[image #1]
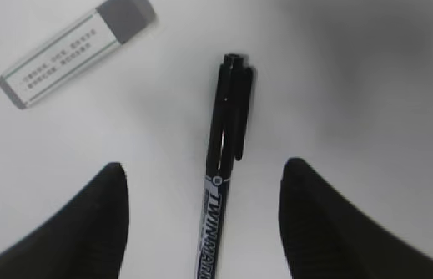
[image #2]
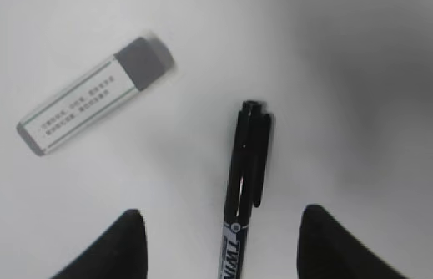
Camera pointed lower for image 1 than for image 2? yes
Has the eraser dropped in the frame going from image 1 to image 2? yes
